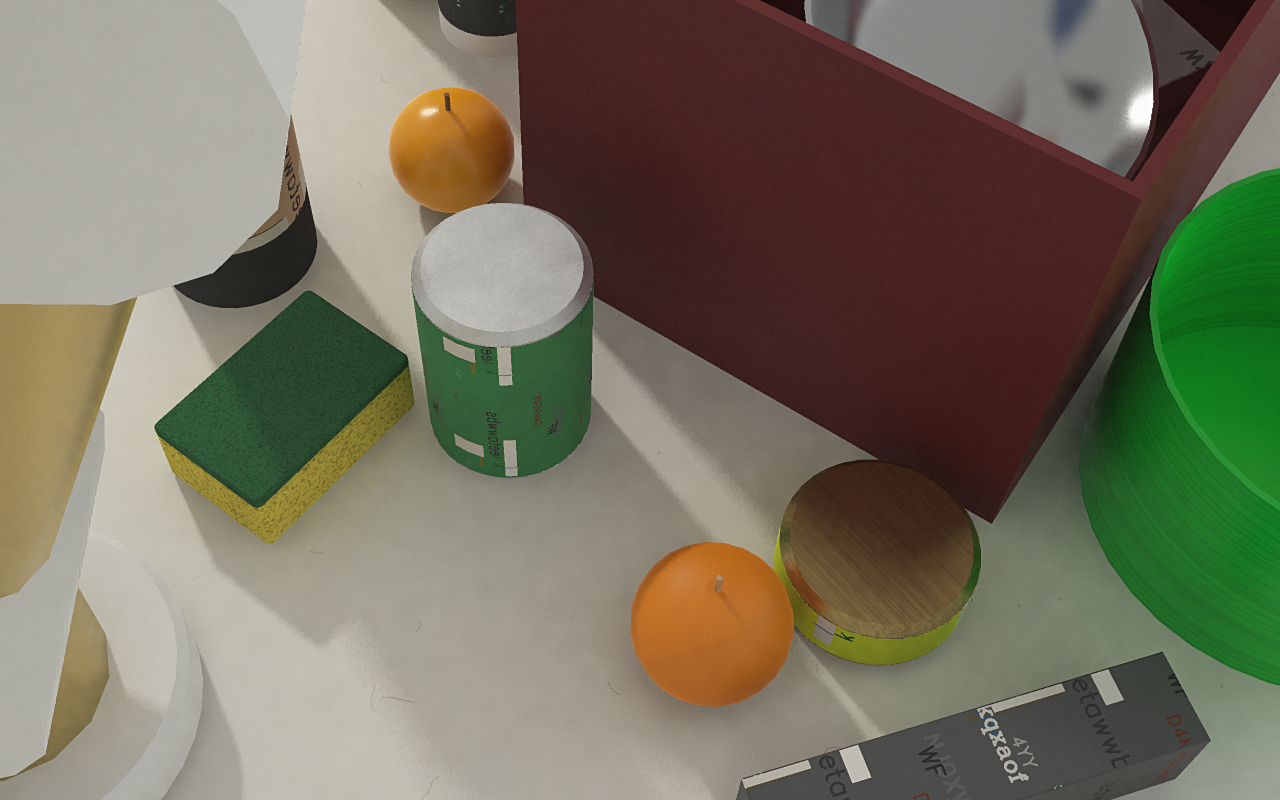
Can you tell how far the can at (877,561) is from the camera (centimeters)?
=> About 64.3 centimeters from the camera.
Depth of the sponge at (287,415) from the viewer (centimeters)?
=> Looks like 66.8 centimeters.
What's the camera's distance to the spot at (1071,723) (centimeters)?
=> The depth is 59.7 centimeters.
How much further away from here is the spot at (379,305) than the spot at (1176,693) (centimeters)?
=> Around 14.5 centimeters deeper.
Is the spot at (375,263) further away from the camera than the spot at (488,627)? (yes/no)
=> yes
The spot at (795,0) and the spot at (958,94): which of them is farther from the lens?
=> The spot at (795,0), it's more distant.
